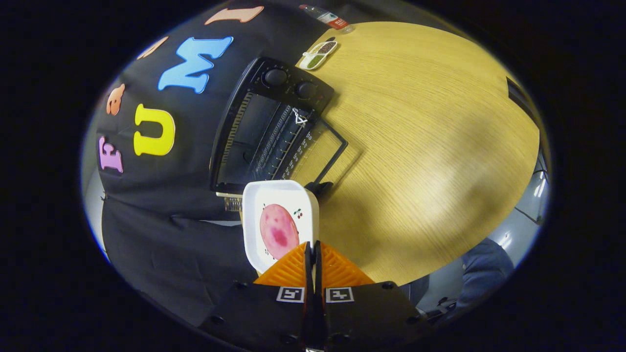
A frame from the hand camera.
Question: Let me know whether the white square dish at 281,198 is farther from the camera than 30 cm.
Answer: no

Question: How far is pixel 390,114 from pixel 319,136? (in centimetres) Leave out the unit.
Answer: 14.9

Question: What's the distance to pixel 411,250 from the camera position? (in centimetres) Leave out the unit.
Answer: 15.6

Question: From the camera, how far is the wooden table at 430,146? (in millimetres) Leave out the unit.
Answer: 160

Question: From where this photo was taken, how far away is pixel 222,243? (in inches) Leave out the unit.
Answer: 24.6

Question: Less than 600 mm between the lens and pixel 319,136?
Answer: yes

